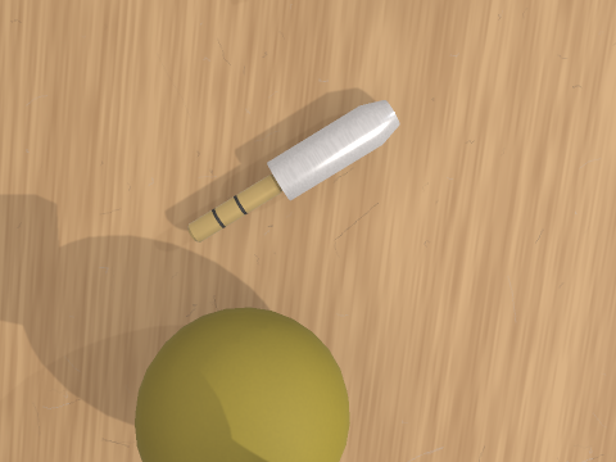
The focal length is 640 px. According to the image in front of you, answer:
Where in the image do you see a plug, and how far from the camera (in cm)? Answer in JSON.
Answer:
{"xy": [307, 164], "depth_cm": 18.0}

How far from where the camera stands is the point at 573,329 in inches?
7.86

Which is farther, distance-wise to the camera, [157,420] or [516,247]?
[516,247]

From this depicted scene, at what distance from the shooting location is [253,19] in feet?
0.618

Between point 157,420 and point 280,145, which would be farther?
point 280,145

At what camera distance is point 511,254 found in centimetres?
19.7

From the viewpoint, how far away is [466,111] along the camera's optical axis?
19.2 centimetres

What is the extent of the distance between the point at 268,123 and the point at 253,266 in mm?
43

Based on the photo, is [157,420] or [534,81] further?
[534,81]

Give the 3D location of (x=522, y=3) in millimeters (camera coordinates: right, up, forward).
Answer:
(63, 67, 188)

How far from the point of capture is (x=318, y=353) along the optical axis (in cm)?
16.4

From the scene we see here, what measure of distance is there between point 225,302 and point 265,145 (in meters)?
0.050

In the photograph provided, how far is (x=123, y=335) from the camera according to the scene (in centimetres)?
19.9

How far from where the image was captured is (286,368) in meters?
0.153

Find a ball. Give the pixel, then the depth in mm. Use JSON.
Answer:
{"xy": [243, 393], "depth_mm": 147}

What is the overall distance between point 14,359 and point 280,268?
8.8 centimetres

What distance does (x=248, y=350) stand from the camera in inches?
6.02

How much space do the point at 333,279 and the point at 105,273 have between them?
70 millimetres

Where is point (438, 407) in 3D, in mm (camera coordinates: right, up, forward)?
(41, -56, 202)
